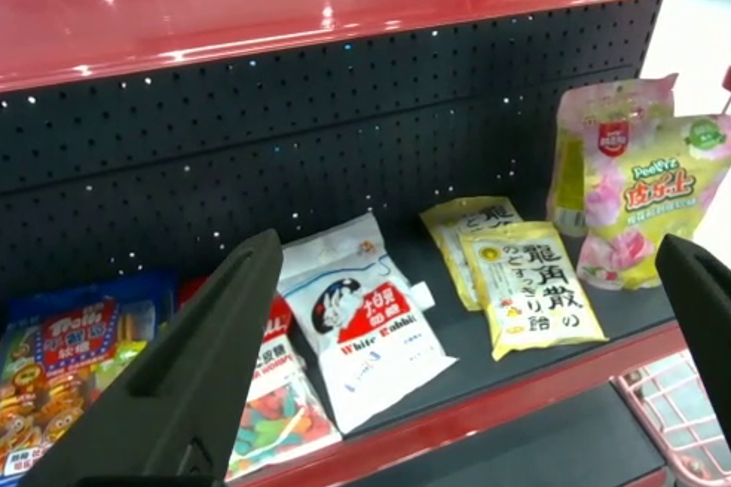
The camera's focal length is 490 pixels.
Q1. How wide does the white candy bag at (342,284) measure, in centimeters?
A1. 12.5 cm

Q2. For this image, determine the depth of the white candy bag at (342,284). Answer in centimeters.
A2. 54.1 cm

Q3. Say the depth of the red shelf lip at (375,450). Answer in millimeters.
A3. 484 mm

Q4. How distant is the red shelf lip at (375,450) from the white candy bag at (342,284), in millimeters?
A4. 179 mm

